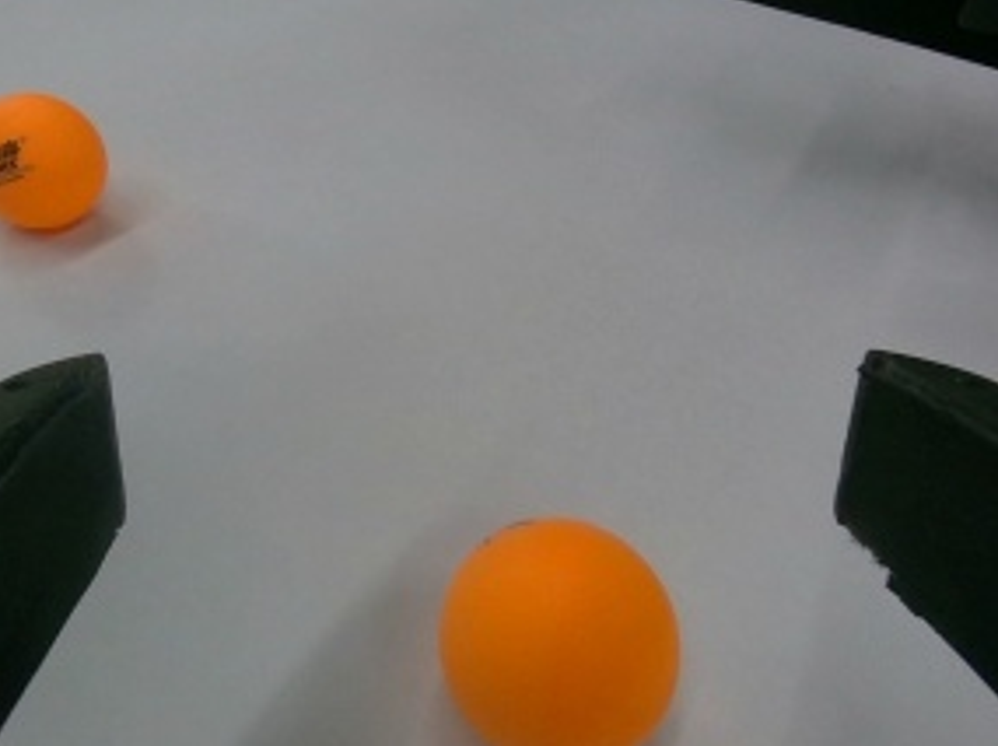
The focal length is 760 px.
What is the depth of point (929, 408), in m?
0.078
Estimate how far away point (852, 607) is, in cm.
16.6
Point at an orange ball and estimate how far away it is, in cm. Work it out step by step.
Pixel: (558, 642)
Edge pixels: (439, 635), (677, 635)
Size in the image = 677 - 439 = 238 px
Physical size: about 3.9 cm
Depth = focal length * physical size / size in the image = 760 * 3.9 / 238 = 12.5 cm
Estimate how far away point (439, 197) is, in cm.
27.6
